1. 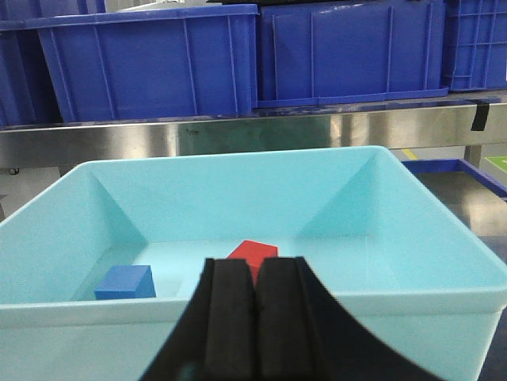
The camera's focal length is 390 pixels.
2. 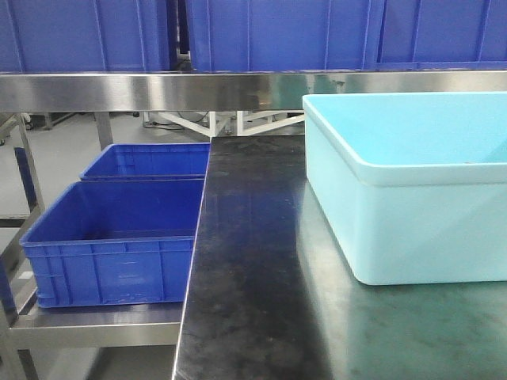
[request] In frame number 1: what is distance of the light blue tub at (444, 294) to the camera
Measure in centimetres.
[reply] 19.6
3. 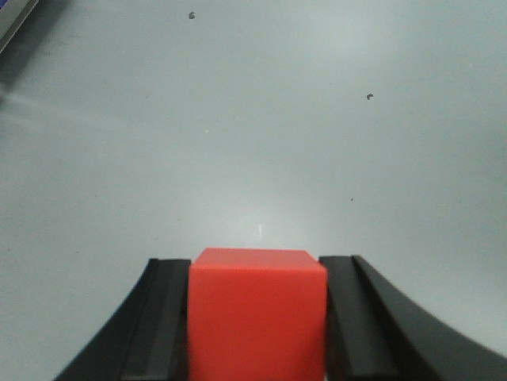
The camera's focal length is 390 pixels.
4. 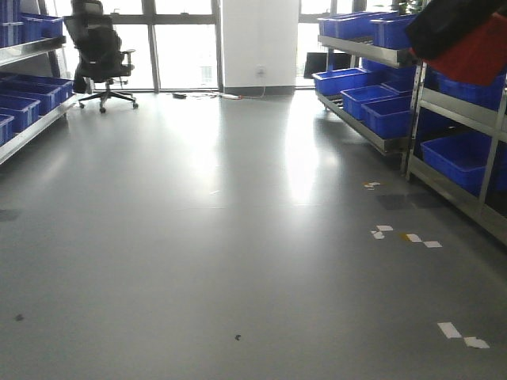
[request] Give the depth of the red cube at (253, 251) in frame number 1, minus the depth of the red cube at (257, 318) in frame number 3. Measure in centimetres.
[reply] 25.8
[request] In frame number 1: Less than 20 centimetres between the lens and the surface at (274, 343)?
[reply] yes
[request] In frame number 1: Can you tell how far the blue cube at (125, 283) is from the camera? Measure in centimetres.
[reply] 32.0
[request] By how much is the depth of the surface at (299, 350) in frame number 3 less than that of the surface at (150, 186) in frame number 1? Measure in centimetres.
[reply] 33.3
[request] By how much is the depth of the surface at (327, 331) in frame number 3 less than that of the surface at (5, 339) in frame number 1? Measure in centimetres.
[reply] 11.6
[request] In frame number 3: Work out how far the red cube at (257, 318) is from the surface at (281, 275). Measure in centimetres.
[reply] 1.1
